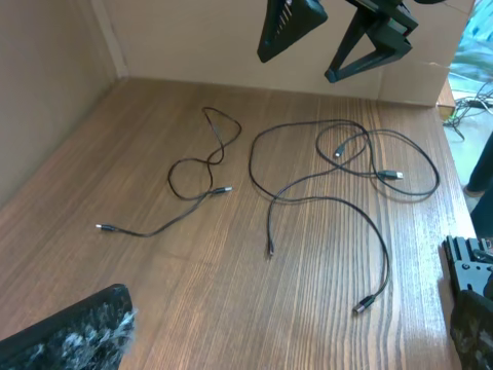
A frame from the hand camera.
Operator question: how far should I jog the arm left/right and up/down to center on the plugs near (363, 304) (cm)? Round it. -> right: 9 / down: 28
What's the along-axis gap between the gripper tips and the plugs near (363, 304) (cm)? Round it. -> 27
